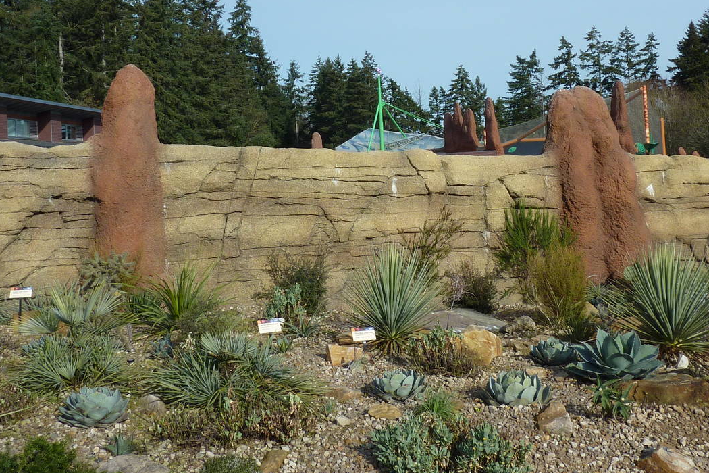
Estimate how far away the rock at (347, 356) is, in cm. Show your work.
Edges: (326, 354), (362, 356)
Actual size ≈ 22.7 cm
Size in pixels = sqrt((362 - 326)^2 + (356 - 354)^2) = 36 px
Focal length ≈ 780 px
Distance = focal length * actual size / size in pixels = 780 * 22.7 / 36 = 491.8 cm
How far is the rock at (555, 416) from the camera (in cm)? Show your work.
Edges: (536, 423), (573, 423)
Actual size ≈ 18.9 cm
Size in pixels = 573 - 536 = 37 px
Distance = focal length * actual size / size in pixels = 780 * 18.9 / 37 = 398.4 cm
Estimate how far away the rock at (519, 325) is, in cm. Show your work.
Edges: (505, 326), (538, 328)
Actual size ≈ 24.6 cm
Size in pixels = sqrt((538 - 505)^2 + (328 - 326)^2) = 33 px
Distance = focal length * actual size / size in pixels = 780 * 24.6 / 33 = 581.5 cm
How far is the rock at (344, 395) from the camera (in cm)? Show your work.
Edges: (326, 394), (362, 395)
Actual size ≈ 21.1 cm
Size in pixels = sqrt((362 - 326)^2 + (395 - 394)^2) = 36 px
Distance = focal length * actual size / size in pixels = 780 * 21.1 / 36 = 457.2 cm
